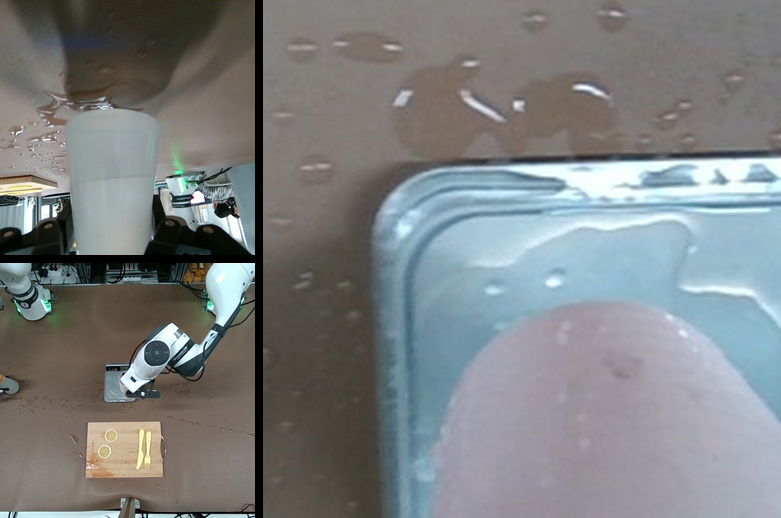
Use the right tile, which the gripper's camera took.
Measured from the camera, the spot at pixel (520, 85) is 29 centimetres away.
The spot at pixel (575, 461) appears at a camera distance of 14 centimetres.
The spot at pixel (618, 149) and the spot at pixel (575, 461) are 17 centimetres apart.
From the viewpoint of this photo, the spot at pixel (319, 122) is 28 centimetres away.
The spot at pixel (731, 91) appears at a camera distance of 30 centimetres.
Taking depth into account, the spot at pixel (731, 91) and the spot at pixel (319, 122) are 12 centimetres apart.
